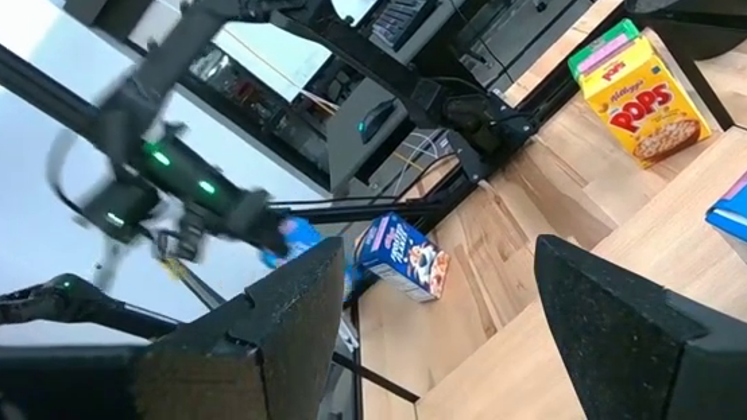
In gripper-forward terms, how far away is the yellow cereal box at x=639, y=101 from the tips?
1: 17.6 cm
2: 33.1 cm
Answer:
2
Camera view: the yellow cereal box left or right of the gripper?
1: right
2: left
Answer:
1
